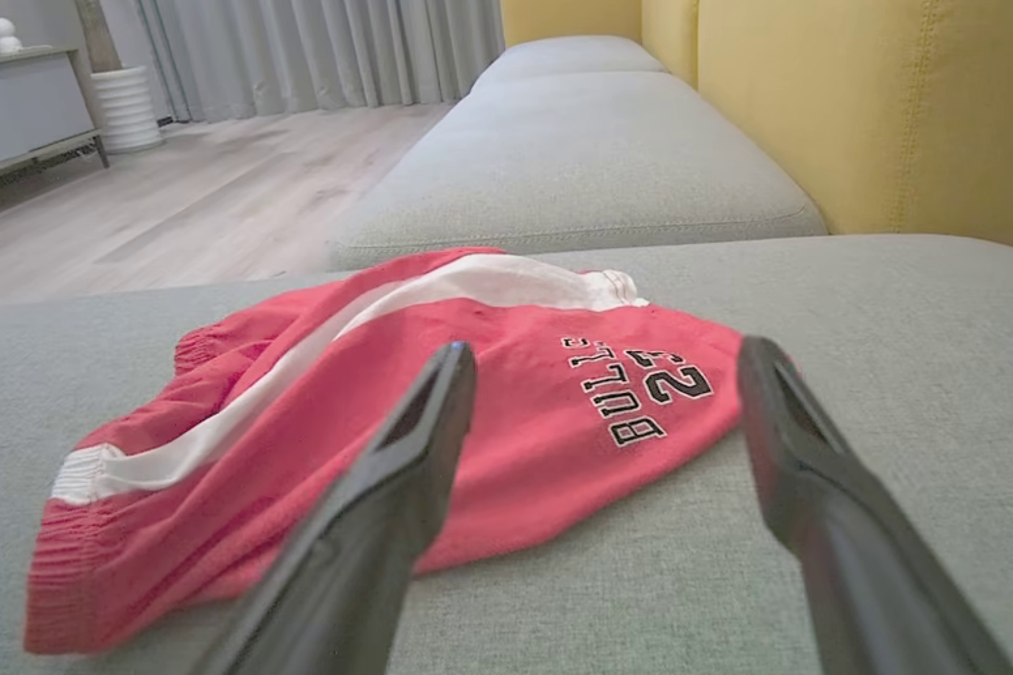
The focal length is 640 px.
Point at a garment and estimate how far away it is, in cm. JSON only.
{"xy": [192, 481], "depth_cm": 21.6}
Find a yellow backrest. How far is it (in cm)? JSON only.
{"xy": [964, 11], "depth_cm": 54.9}
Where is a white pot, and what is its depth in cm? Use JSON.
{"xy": [122, 85], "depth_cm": 279.5}
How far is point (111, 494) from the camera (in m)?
0.200
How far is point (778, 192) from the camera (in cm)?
72.5
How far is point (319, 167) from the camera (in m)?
2.381
